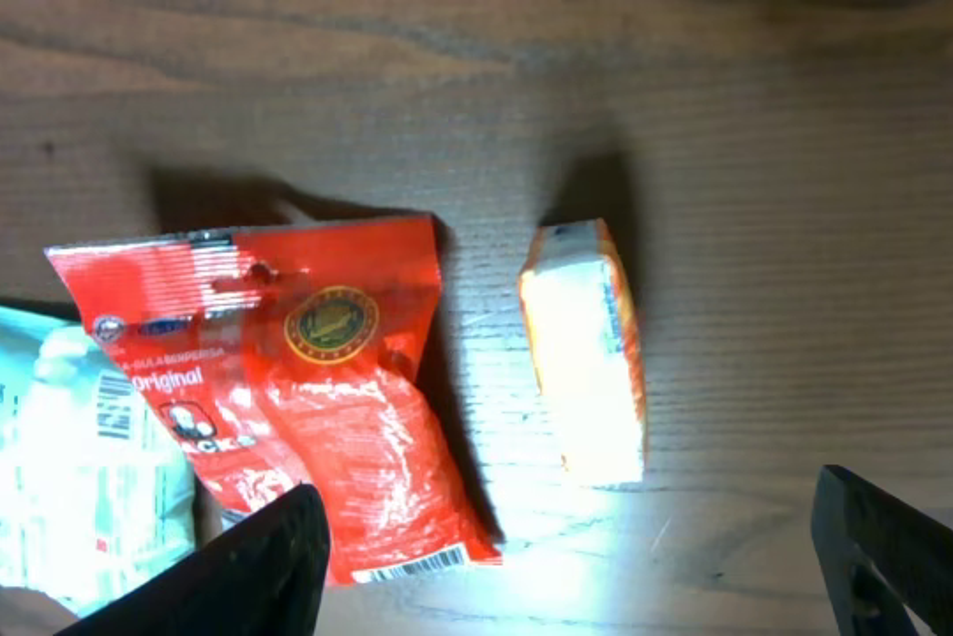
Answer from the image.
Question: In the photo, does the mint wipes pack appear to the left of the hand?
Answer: yep

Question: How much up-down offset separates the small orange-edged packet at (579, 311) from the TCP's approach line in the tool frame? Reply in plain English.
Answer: 0.6 cm up relative to the gripper axis.

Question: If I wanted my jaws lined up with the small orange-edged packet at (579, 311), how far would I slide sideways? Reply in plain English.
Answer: That's 0.6 cm right.

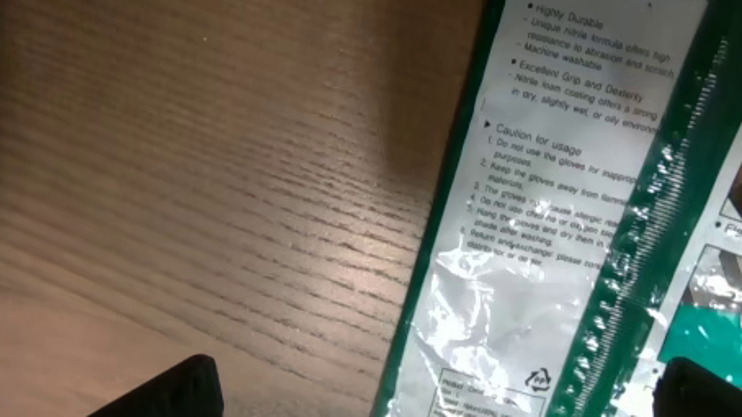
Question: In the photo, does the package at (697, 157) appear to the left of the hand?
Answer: nope

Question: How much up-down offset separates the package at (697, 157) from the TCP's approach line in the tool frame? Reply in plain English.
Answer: 1.9 cm up relative to the gripper axis.

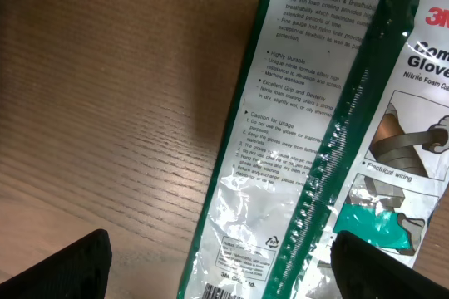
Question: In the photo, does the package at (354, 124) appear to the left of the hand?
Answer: nope

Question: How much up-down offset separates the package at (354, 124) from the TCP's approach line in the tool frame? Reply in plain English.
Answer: 2.1 cm up relative to the gripper axis.

